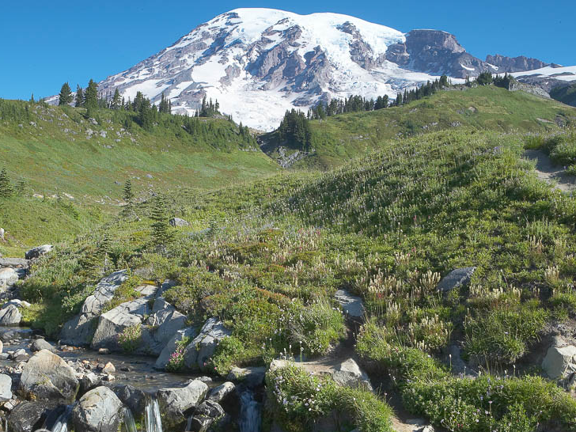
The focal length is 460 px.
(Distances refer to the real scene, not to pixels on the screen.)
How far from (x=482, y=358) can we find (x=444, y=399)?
1935mm

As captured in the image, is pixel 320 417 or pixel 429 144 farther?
pixel 429 144

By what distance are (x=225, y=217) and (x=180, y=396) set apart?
1894 centimetres

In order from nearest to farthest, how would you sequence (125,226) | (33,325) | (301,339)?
(301,339), (33,325), (125,226)

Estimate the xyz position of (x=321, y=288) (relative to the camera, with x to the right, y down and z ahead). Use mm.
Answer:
(1007, 2239, 14089)

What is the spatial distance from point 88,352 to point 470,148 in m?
19.2

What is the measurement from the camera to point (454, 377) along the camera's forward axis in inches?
374

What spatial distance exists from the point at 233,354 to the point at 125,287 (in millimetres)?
6816

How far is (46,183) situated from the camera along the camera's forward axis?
65.5m

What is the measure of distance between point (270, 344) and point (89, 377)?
4717mm

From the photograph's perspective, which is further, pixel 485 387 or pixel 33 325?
pixel 33 325

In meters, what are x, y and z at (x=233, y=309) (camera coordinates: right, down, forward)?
(-1.65, 2.83, 13.53)

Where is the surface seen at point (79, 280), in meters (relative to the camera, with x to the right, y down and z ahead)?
(-9.19, 2.85, 19.28)

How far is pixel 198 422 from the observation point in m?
9.48

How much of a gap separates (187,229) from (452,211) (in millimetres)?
14084

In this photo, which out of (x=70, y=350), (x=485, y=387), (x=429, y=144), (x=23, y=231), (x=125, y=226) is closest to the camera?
(x=485, y=387)

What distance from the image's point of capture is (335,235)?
18.9 m

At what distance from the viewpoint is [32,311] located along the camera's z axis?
18.6m

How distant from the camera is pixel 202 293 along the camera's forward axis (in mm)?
14981

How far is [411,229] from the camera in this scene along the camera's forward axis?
675 inches

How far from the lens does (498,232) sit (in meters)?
14.8

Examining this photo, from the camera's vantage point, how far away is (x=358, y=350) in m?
10.9

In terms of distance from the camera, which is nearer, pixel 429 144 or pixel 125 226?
pixel 429 144
